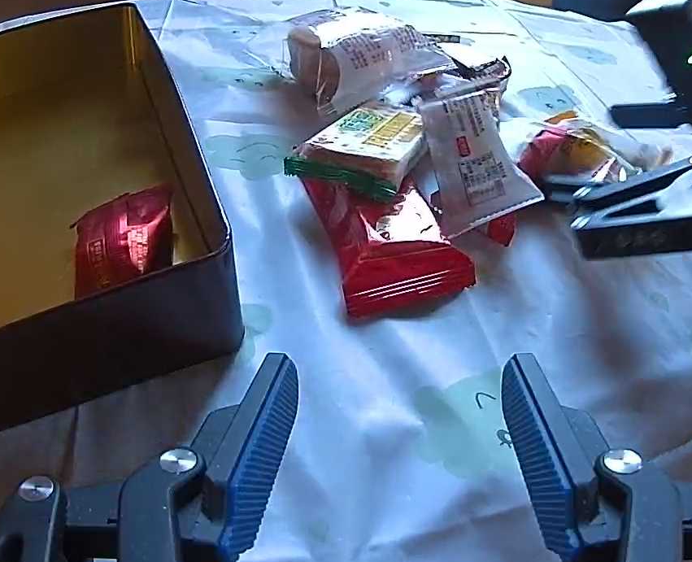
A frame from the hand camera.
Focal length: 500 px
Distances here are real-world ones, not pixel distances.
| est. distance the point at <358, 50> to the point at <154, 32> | 0.215 meters. |
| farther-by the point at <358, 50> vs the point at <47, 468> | 0.131 meters. |
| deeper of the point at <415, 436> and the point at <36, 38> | The point at <36, 38>. |
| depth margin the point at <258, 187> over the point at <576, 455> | 0.177 meters. |
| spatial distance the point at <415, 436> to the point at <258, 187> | 0.150 meters. |
